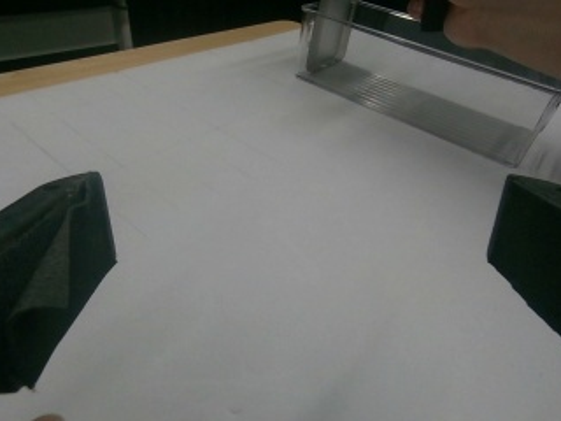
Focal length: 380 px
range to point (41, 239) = 0.063m
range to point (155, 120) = 0.328m
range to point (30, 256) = 0.060m
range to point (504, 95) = 0.329m
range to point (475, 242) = 0.254m
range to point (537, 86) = 0.313m
